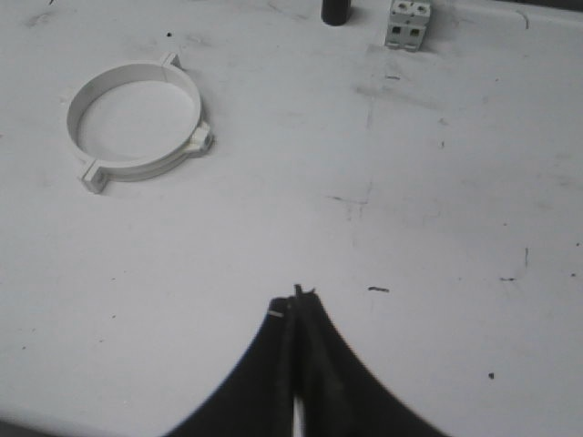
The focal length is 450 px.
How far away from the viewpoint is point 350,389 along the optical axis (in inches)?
2.85

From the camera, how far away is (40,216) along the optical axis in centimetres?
37.0

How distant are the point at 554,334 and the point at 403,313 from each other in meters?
0.107

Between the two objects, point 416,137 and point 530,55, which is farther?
point 530,55

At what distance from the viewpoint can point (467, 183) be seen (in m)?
0.385

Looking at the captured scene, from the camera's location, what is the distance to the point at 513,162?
39.6cm

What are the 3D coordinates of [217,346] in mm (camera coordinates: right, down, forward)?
(-50, 98, 318)

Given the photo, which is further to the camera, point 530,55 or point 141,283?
point 530,55

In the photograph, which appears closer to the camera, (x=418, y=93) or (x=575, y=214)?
(x=575, y=214)

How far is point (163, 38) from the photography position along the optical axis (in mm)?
471

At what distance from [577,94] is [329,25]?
0.254m

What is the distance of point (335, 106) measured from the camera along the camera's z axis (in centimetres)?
42.7

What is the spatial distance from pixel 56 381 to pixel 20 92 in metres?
0.280

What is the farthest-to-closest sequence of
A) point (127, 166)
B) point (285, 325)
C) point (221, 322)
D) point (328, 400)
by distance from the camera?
point (127, 166), point (221, 322), point (285, 325), point (328, 400)

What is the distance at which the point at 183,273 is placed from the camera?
345 mm

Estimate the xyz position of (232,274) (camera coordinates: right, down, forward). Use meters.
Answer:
(-0.043, 0.051, 0.344)

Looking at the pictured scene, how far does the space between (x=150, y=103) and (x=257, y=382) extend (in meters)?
0.397

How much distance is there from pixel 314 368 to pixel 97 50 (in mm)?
469

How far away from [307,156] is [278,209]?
2.37 inches

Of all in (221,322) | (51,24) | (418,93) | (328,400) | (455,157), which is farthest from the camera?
(51,24)

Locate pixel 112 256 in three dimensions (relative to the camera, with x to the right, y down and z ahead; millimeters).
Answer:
(-138, 38, 352)

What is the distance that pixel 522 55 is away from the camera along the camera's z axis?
461mm

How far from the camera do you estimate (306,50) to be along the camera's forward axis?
0.463 meters
